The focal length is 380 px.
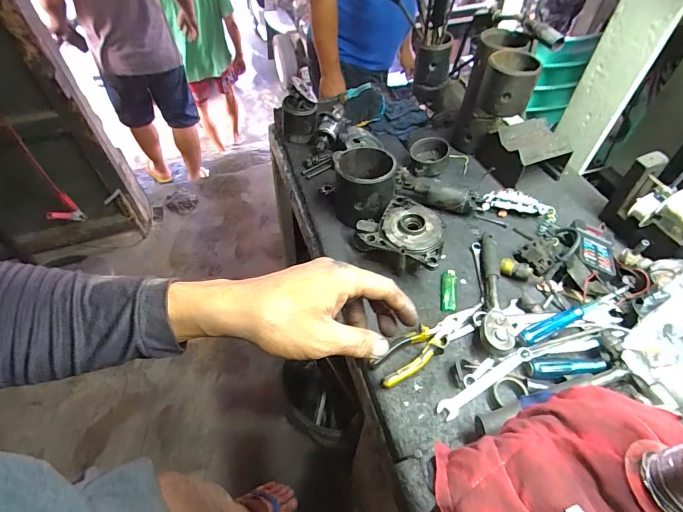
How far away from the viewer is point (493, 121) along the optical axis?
778 millimetres

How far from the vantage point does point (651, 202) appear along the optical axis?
611 millimetres

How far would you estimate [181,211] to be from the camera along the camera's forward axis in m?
1.95

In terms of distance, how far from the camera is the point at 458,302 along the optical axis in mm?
609

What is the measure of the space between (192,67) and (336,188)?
215.0cm

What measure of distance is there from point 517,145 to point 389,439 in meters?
0.61

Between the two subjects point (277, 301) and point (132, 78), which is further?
point (132, 78)

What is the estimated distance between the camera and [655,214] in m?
0.61

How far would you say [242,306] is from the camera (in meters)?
0.27

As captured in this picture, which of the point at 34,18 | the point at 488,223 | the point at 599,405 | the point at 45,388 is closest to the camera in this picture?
the point at 599,405

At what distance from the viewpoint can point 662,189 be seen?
1.981ft

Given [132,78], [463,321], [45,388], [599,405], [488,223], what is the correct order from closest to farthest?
[599,405] < [463,321] < [488,223] < [45,388] < [132,78]

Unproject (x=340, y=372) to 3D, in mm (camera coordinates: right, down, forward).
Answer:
(-3, 321, 1033)

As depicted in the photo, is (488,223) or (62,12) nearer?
(488,223)

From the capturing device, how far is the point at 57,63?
1.26 meters

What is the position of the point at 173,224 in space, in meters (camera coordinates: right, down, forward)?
(-0.852, -0.158, 1.912)

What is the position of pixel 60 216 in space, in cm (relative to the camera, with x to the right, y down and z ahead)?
(-114.5, -16.0, 153.1)

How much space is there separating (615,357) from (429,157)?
527mm

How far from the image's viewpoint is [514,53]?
667 millimetres

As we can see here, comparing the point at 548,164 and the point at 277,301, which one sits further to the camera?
the point at 548,164

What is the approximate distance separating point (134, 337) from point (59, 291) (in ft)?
0.20

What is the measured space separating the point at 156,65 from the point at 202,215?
711 mm

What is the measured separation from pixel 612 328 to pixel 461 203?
307mm
